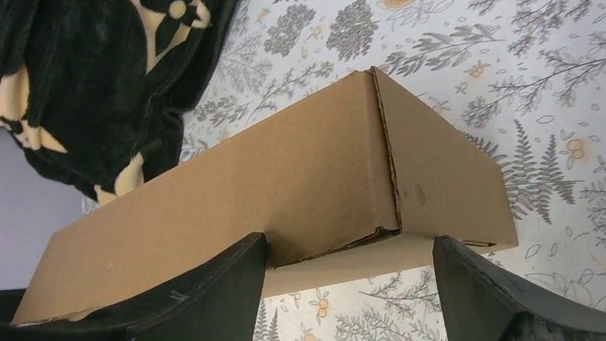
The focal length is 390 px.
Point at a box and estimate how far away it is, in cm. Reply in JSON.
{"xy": [353, 174], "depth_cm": 12.8}
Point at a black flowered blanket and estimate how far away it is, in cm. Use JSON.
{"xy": [94, 47], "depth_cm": 44.0}
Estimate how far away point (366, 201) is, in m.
0.12
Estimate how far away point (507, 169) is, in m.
0.28
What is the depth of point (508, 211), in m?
0.27
